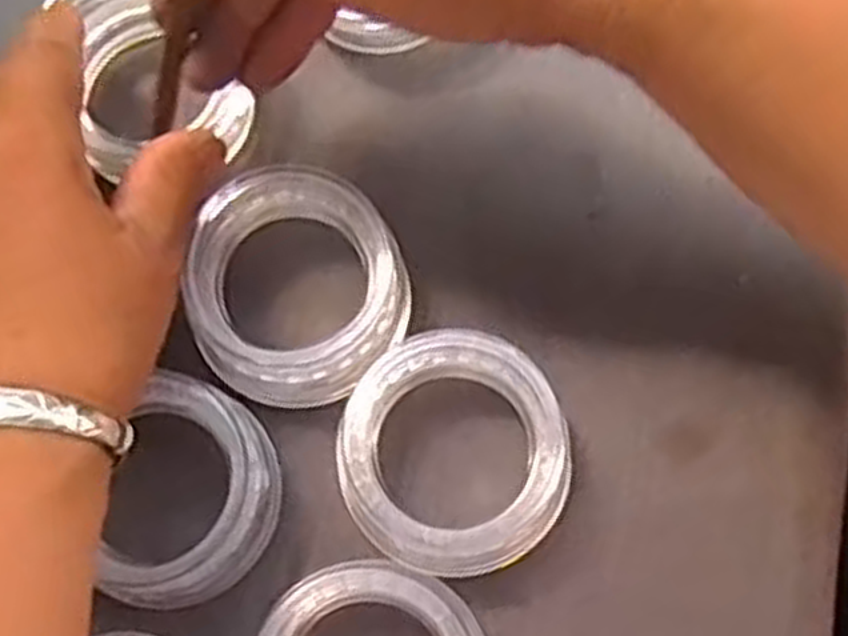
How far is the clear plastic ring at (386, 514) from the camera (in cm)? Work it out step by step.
Endpoints: (454, 329), (454, 578)
Real span ≈ 7.3 cm
Span in the image = 578 − 329 = 249 px
Focal length ≈ 1070 px
Distance = focal length × real span / span in the image = 1070 × 7.3 / 249 = 31.4 cm
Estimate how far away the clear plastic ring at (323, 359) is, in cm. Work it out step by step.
Endpoints: (295, 166), (295, 409)
Real span ≈ 7.3 cm
Span in the image = 409 − 166 = 243 px
Distance = focal length × real span / span in the image = 1070 × 7.3 / 243 = 32.1 cm
